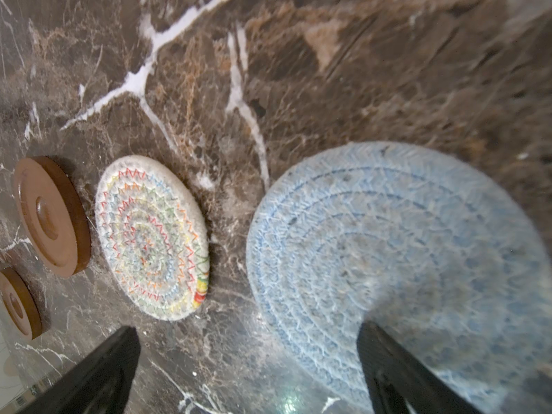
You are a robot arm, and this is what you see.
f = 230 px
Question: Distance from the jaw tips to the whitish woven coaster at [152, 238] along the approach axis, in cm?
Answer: 6.4 cm

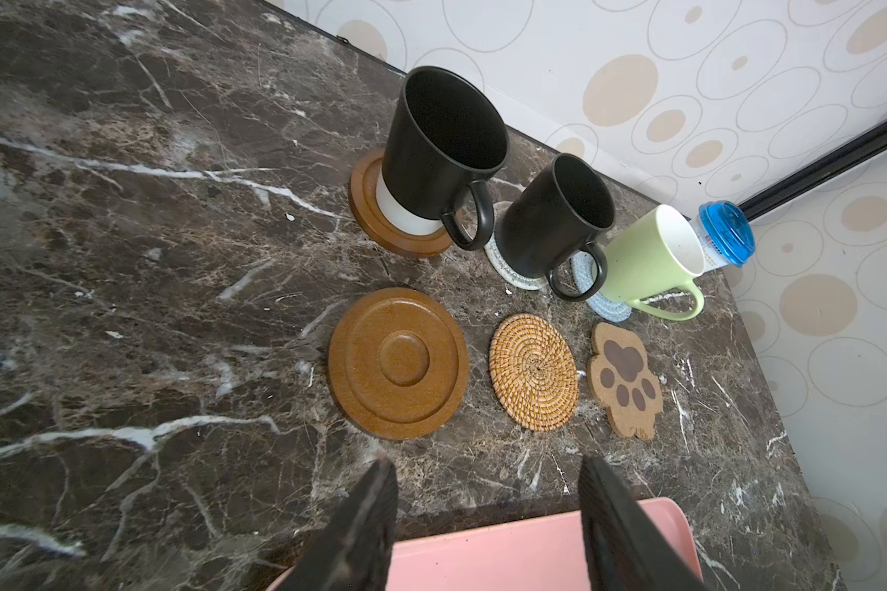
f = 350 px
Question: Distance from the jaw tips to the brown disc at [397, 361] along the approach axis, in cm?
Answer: 15.1 cm

